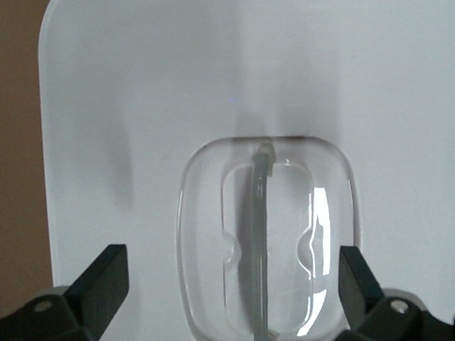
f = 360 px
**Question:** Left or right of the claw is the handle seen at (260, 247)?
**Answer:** Right.

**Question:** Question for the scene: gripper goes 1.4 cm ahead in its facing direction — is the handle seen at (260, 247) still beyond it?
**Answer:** Yep.

